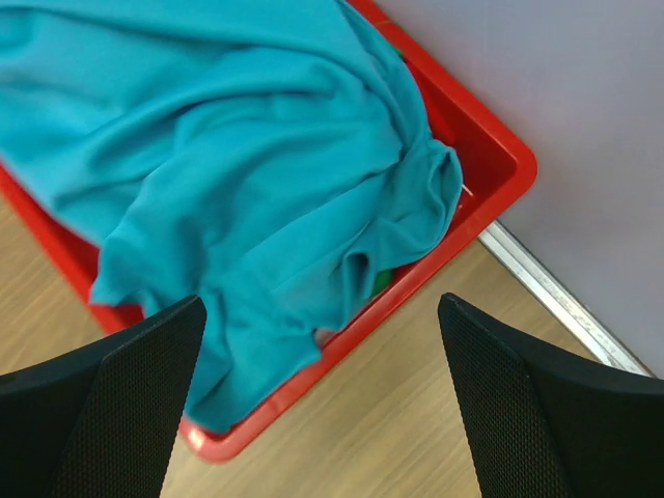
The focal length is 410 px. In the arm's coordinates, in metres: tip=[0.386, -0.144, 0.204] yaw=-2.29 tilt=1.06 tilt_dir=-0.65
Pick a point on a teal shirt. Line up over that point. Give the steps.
Teal shirt: at (239, 156)
Going straight down, the gripper lands at: (341, 312)
Offset right in the picture ≈ -0.051 m
Offset up in the picture ≈ 0.082 m
Picture right, in the arm's axes = (cos(yaw), sin(yaw)) = (cos(-2.29), sin(-2.29)) = (-0.659, -0.752)
Picture up, in the arm's axes = (-sin(yaw), cos(yaw)) = (0.752, -0.659)
Move = offset right × picture right + offset up × picture up = -0.051 × (-0.659, -0.752) + 0.082 × (0.752, -0.659) = (0.095, -0.016) m
Target = tip + move = (0.386, -0.144) + (0.095, -0.016) = (0.481, -0.160) m
Distance to move = √(0.095² + (-0.016)²) = 0.096 m
Lined up to begin with (within 0.02 m)? 0.096 ≥ 0.02, so no
